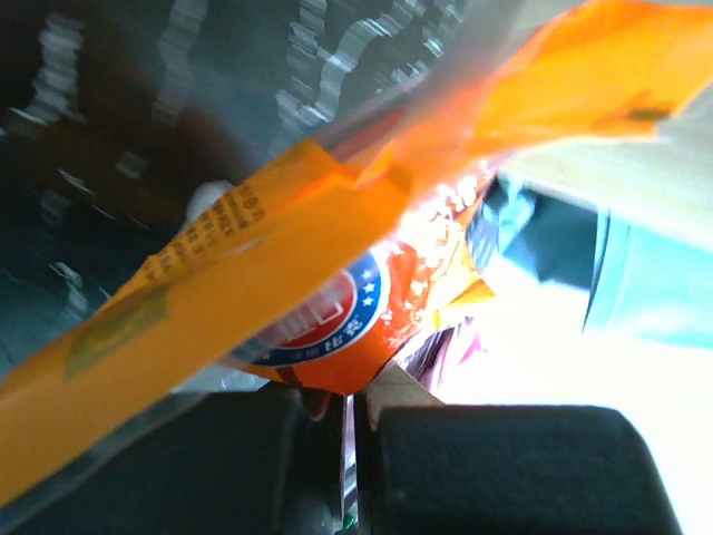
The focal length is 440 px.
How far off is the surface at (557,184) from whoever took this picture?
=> approximately 9.4 in
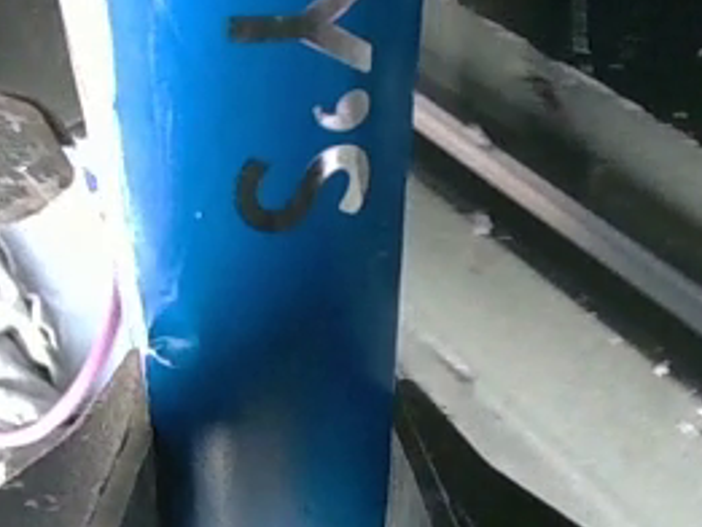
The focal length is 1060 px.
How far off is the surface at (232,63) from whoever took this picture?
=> approximately 3.3 in
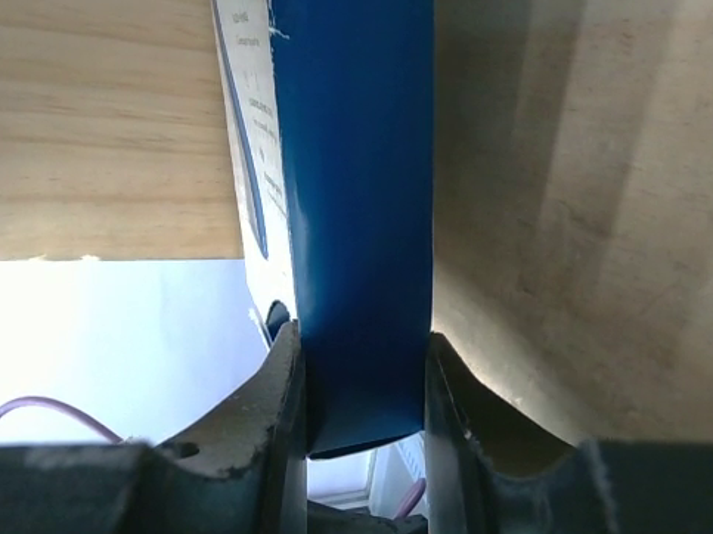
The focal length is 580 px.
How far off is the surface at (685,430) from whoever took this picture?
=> approximately 3.6 in
